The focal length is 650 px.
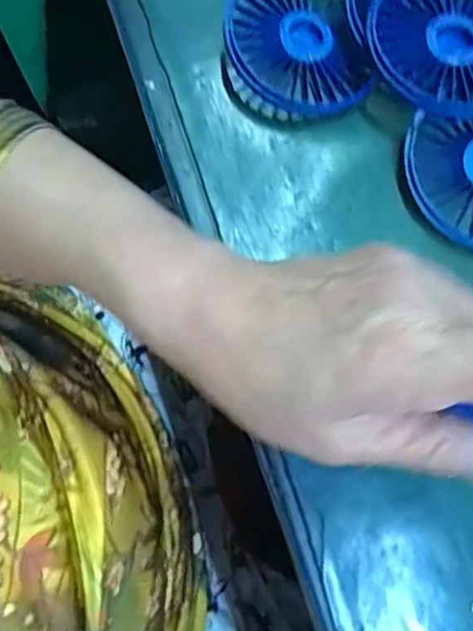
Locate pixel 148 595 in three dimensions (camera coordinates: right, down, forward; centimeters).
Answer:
(-4.6, 14.0, 34.3)

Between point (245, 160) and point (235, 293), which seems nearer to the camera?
point (235, 293)

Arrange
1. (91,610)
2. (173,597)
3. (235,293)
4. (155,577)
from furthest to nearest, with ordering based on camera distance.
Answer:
(173,597)
(155,577)
(91,610)
(235,293)

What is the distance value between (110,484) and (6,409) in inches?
4.21

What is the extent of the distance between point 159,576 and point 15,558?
4.77 inches

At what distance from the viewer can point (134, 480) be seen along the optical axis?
35.2cm

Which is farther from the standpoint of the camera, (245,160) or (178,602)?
(178,602)

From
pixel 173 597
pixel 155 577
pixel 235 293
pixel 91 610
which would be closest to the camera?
pixel 235 293

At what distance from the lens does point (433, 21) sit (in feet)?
1.050

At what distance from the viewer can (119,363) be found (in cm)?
45.7

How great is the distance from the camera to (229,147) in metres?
0.331

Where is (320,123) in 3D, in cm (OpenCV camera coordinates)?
(4.4, -10.4, 33.9)

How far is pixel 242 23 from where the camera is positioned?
0.328m

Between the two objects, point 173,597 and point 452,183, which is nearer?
point 452,183

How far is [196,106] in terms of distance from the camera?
1.108ft

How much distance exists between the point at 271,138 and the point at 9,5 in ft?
1.056

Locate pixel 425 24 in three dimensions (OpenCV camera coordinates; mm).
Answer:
(96, -150, 320)

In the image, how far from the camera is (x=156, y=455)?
421mm

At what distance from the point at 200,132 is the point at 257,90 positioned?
0.037 meters

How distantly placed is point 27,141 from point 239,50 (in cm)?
12.5

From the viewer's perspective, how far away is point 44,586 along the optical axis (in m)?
0.249

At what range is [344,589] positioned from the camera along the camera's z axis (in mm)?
295

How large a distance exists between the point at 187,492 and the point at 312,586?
16.9 cm
